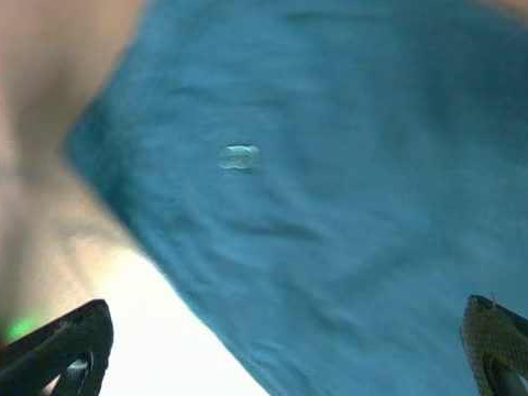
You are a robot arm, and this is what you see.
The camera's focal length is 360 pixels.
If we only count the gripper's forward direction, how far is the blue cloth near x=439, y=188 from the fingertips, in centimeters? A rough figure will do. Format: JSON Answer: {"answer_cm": 13}
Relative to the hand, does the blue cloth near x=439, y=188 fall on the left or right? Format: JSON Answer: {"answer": "right"}
